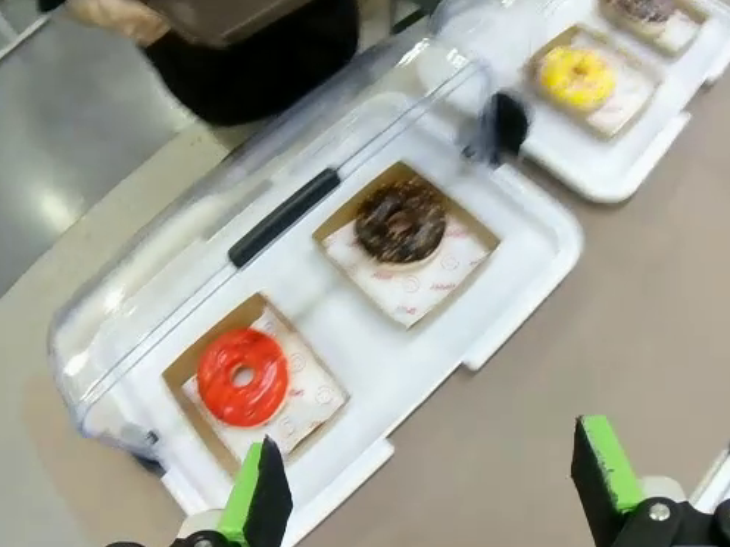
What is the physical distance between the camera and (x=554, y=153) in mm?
540

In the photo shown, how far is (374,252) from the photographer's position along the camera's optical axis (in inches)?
20.22

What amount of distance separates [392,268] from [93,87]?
6.892 ft

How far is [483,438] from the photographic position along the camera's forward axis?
1.508 ft

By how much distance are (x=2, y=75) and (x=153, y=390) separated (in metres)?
2.672

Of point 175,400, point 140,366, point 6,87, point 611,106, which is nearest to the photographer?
point 175,400

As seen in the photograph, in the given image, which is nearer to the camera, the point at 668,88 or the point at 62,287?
the point at 668,88

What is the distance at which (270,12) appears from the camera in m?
0.429

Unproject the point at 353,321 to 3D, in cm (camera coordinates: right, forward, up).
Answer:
(-1.1, 50.9, -4.6)

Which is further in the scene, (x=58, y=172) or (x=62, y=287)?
(x=58, y=172)

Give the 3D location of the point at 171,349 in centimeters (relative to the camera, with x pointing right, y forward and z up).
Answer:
(-20.1, 52.4, -7.8)

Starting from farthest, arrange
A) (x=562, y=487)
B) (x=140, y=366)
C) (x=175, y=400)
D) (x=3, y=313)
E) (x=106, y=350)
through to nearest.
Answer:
(x=3, y=313) → (x=140, y=366) → (x=175, y=400) → (x=562, y=487) → (x=106, y=350)

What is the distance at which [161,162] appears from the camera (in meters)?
1.783

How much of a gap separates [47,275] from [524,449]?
68.14 inches

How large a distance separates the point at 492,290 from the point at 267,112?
0.530m

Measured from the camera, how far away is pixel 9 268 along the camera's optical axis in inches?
66.54

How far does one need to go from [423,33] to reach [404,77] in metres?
0.079

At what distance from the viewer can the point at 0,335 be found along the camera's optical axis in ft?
5.115

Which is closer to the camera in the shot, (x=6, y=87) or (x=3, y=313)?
(x=3, y=313)

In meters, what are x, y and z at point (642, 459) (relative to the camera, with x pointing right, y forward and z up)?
(0.258, 0.431, -0.174)

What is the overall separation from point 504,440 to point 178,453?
0.997 feet

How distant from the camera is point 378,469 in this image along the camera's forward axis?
46.0 cm

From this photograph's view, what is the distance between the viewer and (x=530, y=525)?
423mm
